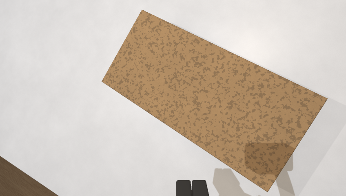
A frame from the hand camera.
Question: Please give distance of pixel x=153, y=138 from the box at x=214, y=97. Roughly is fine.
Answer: approx. 12 centimetres

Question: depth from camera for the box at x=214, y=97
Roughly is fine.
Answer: approx. 21 centimetres

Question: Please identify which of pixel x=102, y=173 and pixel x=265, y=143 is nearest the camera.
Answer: pixel x=265, y=143

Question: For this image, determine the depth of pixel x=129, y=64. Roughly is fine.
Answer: approx. 24 centimetres

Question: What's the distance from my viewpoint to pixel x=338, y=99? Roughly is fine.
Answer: approx. 22 centimetres

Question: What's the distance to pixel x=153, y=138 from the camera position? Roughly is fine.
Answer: approx. 28 centimetres

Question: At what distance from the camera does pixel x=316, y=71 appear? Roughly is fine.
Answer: approx. 23 centimetres

